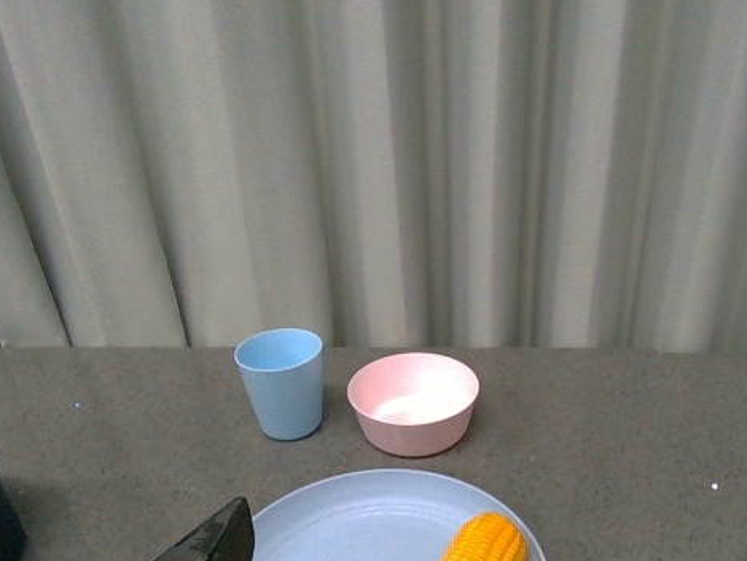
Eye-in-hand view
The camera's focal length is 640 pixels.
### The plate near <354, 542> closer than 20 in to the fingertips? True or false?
True.

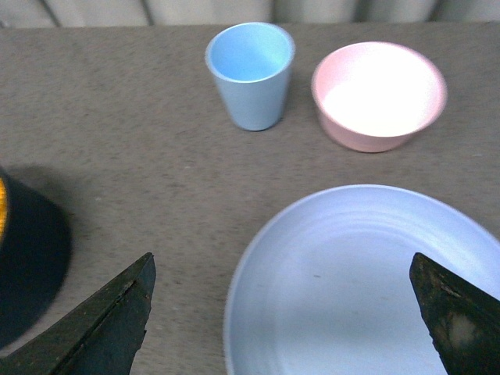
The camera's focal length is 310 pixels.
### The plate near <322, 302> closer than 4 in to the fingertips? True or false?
False.

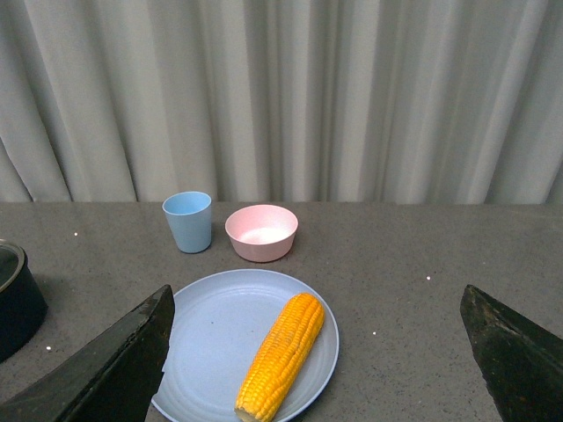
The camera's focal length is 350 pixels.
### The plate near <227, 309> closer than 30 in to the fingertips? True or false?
True.

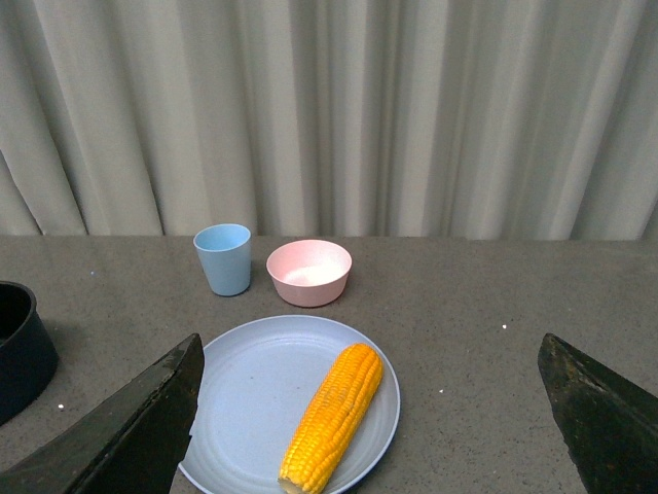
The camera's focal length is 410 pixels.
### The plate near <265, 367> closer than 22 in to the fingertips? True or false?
True.

